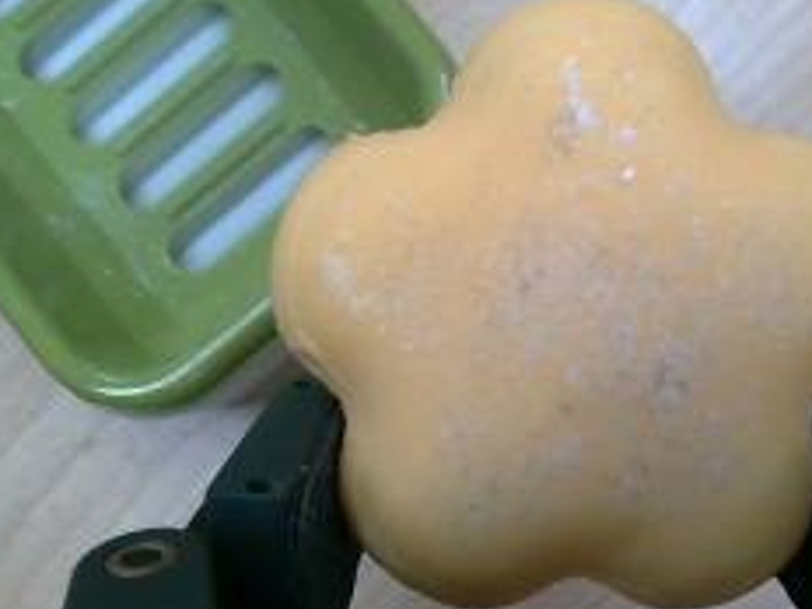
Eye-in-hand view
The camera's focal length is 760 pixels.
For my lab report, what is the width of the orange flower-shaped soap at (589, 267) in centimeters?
about 6.1 cm
